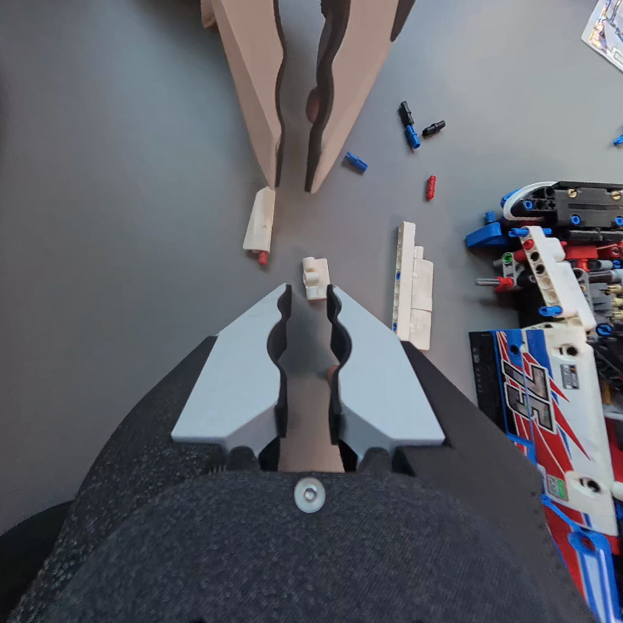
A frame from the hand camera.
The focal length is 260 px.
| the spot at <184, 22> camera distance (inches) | 6 |
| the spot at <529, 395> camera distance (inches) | 6 |
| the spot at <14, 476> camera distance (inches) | 5 |
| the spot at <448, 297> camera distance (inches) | 7 |
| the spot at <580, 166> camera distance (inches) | 8 |
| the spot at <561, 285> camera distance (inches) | 5 |
